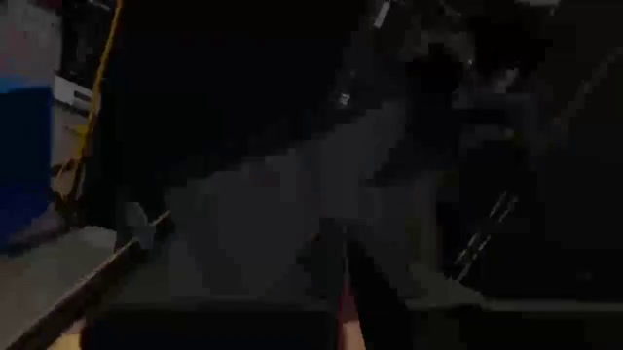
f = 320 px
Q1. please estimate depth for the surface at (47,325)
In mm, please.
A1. 309 mm.

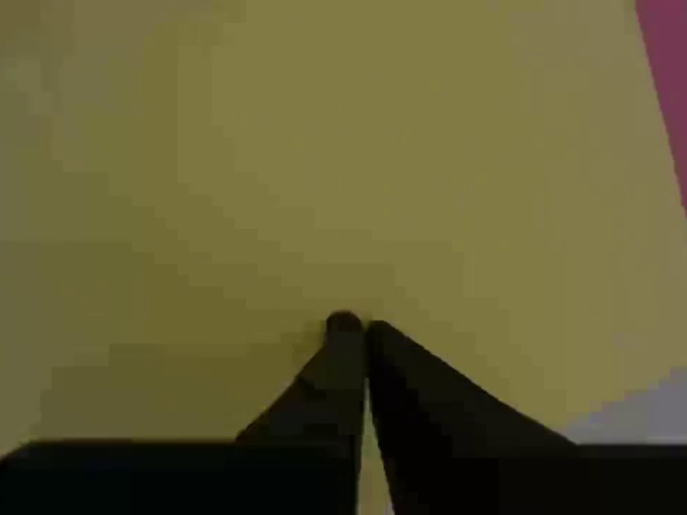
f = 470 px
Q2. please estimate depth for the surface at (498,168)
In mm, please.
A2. 118 mm.

